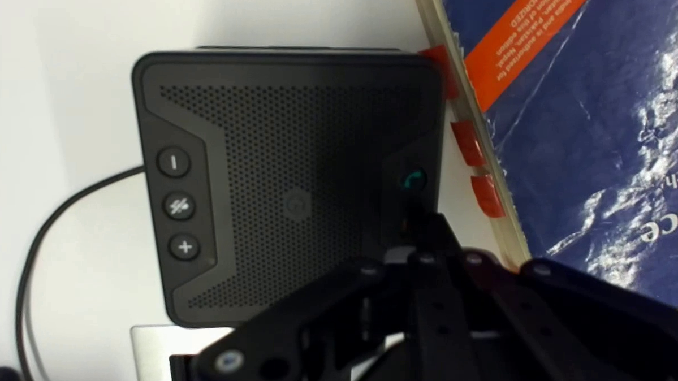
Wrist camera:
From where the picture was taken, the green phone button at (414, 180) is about 6.7 inches away.
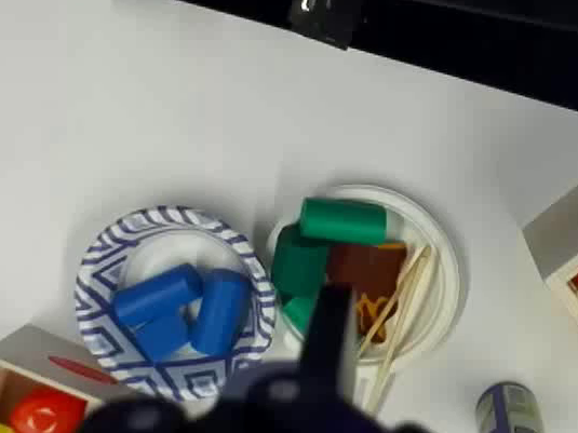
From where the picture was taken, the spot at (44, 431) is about 25.2 inches away.
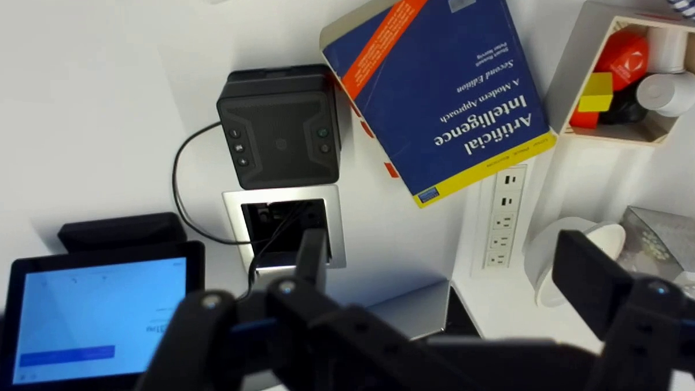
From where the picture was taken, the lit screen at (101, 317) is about 21.6 inches away.
